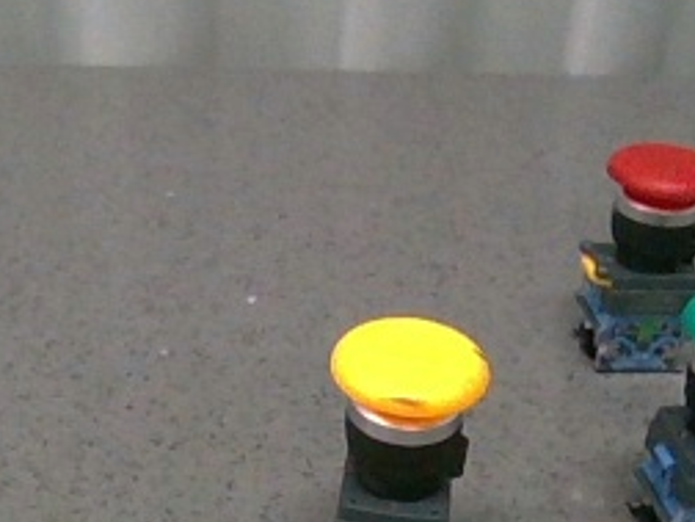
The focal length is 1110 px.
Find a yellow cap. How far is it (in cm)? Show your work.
Position in the image: (415, 371)
Edge pixels: (332, 371), (489, 371)
Span in the image = 489 − 332 = 157 px
Physical span ≈ 3.8 cm
Depth = focal length × physical span / span in the image = 1110 × 3.8 / 157 = 26.9 cm
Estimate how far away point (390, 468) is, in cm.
26.8
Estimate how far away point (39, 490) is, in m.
0.337
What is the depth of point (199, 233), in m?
0.489
